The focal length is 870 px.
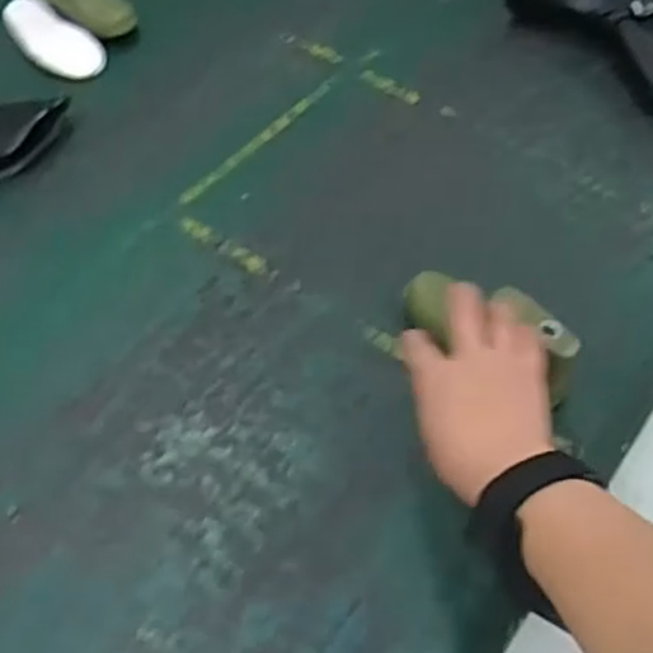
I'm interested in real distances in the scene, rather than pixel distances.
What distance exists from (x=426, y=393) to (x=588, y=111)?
499 millimetres

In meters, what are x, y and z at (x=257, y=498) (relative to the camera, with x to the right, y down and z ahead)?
(-0.047, 0.117, 0.597)

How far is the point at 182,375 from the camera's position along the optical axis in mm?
654

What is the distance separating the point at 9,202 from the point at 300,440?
1.129ft

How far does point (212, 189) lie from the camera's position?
0.780m

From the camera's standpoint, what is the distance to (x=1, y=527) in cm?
57.7

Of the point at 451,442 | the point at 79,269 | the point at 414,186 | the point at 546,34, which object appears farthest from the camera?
the point at 546,34

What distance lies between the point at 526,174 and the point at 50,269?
0.431m

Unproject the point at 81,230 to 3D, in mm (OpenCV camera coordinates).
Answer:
(-207, -81, 745)

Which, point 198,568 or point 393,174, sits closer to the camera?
point 198,568

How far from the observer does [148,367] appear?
0.656 metres

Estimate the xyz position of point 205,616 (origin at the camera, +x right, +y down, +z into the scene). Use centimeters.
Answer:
(-7.5, 18.0, 54.4)

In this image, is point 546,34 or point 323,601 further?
point 546,34

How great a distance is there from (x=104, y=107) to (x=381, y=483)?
0.473m

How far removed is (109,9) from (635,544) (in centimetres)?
76.1

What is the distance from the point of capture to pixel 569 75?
912 mm

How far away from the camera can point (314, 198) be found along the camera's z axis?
0.772 meters

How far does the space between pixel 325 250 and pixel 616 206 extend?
27.6cm

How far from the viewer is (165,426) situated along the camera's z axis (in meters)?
0.626

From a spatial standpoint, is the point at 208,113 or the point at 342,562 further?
the point at 208,113

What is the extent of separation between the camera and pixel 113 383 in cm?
64.7

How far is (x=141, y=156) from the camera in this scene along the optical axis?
31.79 inches

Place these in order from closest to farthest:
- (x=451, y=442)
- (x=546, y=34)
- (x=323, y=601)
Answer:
(x=451, y=442) → (x=323, y=601) → (x=546, y=34)
